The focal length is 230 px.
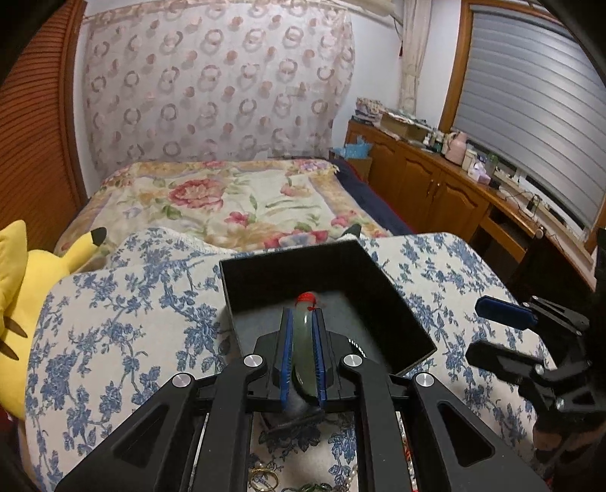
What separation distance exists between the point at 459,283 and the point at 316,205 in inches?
28.92

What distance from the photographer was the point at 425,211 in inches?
53.73

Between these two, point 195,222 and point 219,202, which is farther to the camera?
point 219,202

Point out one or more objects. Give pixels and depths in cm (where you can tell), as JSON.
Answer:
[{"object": "red thread wrap", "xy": [306, 298]}, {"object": "open black box", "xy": [379, 273], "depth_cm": 19.4}]

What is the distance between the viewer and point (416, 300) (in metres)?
0.249

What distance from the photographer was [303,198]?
38.92 inches

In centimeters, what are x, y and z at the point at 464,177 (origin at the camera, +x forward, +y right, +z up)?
(106.2, 94.7, 47.1)

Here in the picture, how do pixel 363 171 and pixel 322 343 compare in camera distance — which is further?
pixel 363 171

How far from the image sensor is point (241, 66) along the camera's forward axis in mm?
1301

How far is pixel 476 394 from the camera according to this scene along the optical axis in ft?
0.522

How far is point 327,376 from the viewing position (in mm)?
73

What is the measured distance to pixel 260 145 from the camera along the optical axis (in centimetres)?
182.5

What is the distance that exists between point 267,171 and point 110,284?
1.080 meters

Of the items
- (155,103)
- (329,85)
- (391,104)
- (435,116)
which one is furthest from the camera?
(391,104)

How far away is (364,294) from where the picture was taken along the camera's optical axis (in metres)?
0.216

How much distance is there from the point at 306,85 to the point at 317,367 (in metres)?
2.096

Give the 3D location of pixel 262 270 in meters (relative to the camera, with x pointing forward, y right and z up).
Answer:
(0.193, -0.034, -0.011)

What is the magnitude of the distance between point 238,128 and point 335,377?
2008 millimetres
